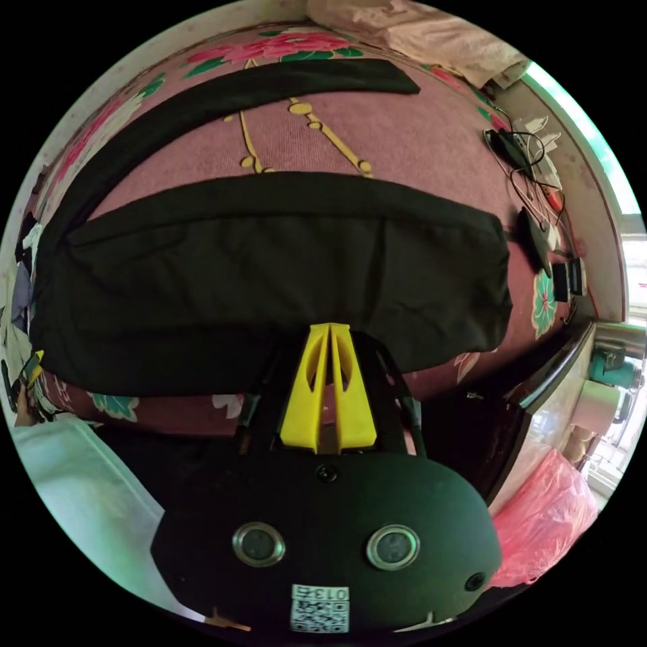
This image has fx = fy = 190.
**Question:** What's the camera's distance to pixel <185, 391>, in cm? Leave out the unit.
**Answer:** 21.6

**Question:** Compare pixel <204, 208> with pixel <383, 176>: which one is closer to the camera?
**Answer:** pixel <204, 208>

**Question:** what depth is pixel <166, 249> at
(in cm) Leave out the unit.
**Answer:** 17.3

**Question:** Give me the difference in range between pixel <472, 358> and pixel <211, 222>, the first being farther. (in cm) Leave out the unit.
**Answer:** 8.3

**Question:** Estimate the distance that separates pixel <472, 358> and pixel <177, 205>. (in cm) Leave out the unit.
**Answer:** 49.7

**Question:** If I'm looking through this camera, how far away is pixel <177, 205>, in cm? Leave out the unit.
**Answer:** 16.5

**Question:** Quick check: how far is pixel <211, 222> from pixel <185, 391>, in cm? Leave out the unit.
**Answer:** 22.8

